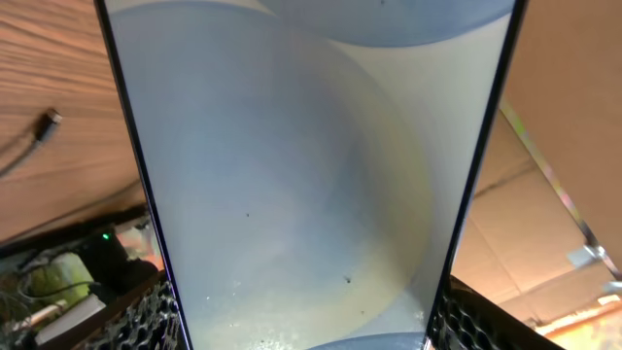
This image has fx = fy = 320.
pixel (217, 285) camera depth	8 centimetres.
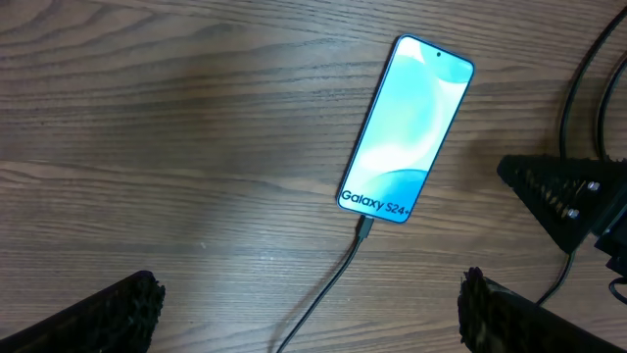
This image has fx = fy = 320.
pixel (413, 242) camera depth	33 centimetres.
